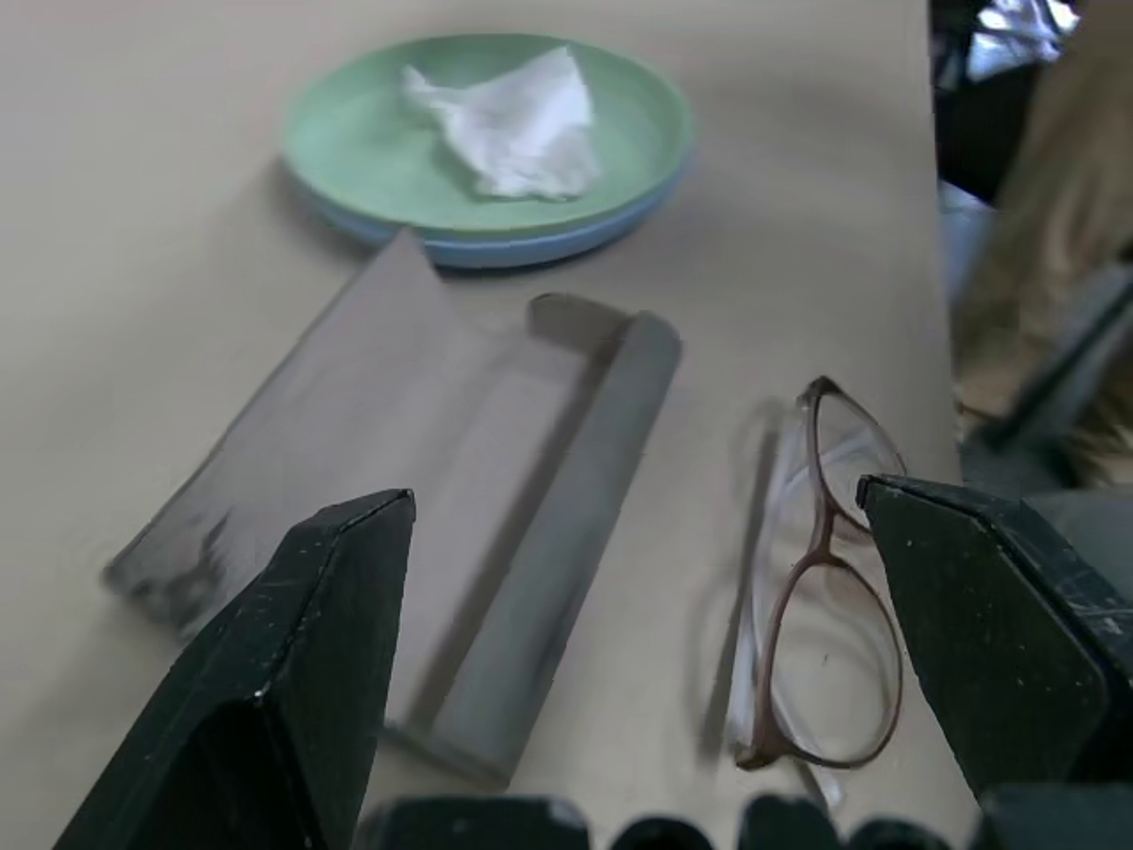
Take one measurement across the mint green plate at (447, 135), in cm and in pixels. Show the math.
Actual size ≈ 17.6 cm
Edge pixels: (285, 135), (691, 135)
Size in pixels = 691 - 285 = 406 px
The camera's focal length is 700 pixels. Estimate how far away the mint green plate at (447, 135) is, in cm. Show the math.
Depth = focal length · actual size / size in pixels = 700 · 17.6 / 406 = 30.3 cm
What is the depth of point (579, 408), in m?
0.239
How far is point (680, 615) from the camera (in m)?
0.195
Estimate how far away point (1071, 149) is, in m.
0.846
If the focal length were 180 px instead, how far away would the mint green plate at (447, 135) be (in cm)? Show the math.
Depth = focal length · actual size / size in pixels = 180 · 17.6 / 406 = 7.8 cm
